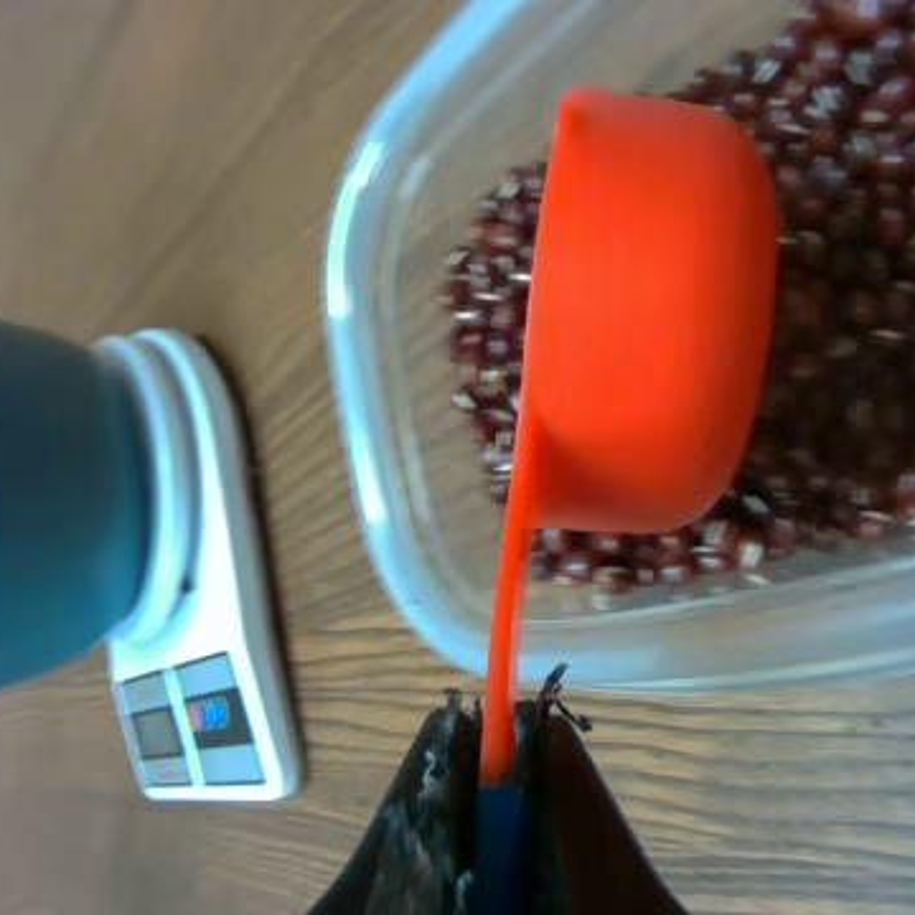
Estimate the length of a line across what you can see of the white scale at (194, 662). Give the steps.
Actual size ≈ 20.7 cm
Edges: (136, 334), (220, 800)
Apparent size = √((220 - 136)² + (800 - 334)²) = 474 px
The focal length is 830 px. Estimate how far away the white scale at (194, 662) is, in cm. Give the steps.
Depth = focal length · actual size / apparent size = 830 · 20.7 / 474 = 36.2 cm
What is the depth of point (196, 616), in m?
0.351
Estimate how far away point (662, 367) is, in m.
0.099
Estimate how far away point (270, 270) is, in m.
0.350
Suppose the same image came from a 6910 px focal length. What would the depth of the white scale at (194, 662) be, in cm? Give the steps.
Depth = focal length · actual size / apparent size = 6910 · 20.7 / 474 = 301.8 cm
